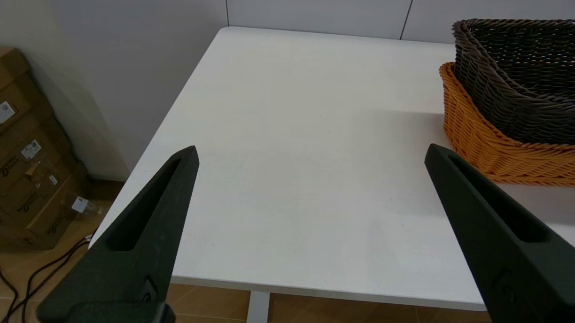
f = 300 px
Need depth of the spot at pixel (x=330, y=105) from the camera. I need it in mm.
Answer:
Maybe 500 millimeters.
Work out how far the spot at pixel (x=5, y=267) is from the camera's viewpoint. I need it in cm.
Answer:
Close to 104.2 centimeters.
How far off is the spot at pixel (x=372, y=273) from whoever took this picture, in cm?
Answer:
Approximately 29.5 centimeters.
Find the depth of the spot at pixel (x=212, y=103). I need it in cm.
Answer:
Close to 48.8 centimeters.
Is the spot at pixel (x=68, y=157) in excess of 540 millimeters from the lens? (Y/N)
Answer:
Y.
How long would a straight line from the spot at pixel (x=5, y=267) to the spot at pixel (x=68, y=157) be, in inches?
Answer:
I'd say 16.3 inches.
